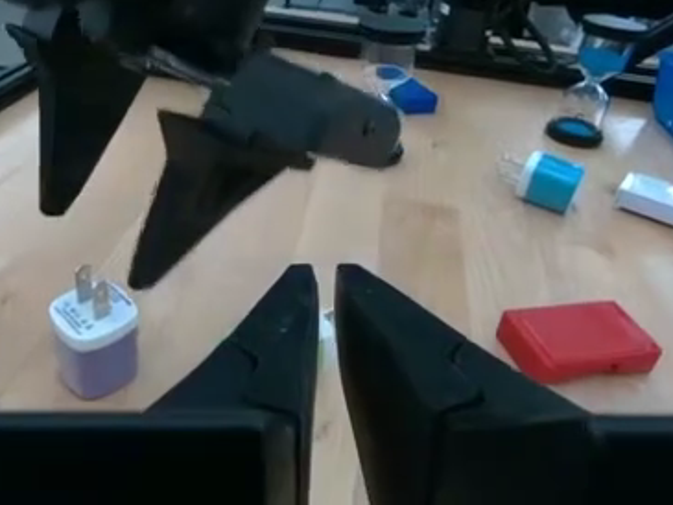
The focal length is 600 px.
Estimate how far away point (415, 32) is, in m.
0.404
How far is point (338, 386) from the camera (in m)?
0.254
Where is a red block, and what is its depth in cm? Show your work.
Position in the image: (578, 340)
Edges: (505, 349), (648, 334)
Size in the image = √((648 − 505)² + (349 − 334)²) = 144 px
Physical size ≈ 6.6 cm
Depth = focal length × physical size ÷ size in the image = 600 × 6.6 ÷ 144 = 27.5 cm
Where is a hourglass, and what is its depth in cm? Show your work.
Position in the image: (611, 32)
Edges: (567, 145), (616, 17)
Size in the image = √((616 − 567)² + (145 − 17)²) = 137 px
Physical size ≈ 10.4 cm
Depth = focal length × physical size ÷ size in the image = 600 × 10.4 ÷ 137 = 45.5 cm
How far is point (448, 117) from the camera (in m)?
0.523
